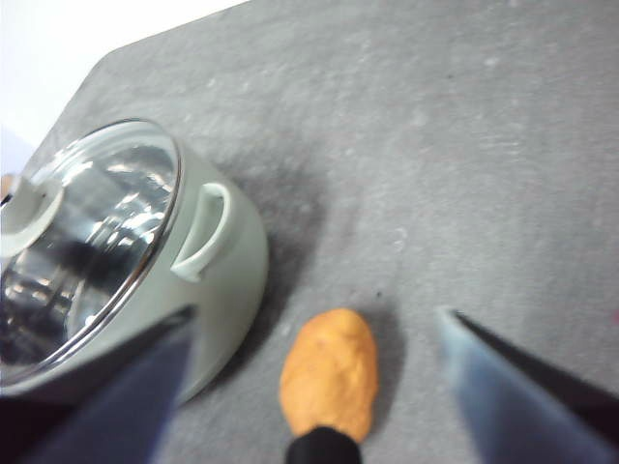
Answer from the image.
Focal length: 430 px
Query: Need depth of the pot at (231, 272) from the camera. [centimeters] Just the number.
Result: 34.4
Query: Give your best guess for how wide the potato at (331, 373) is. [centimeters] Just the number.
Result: 6.5
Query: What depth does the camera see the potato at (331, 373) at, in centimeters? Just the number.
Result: 28.1
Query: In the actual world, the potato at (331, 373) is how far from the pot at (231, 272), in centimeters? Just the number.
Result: 11.6
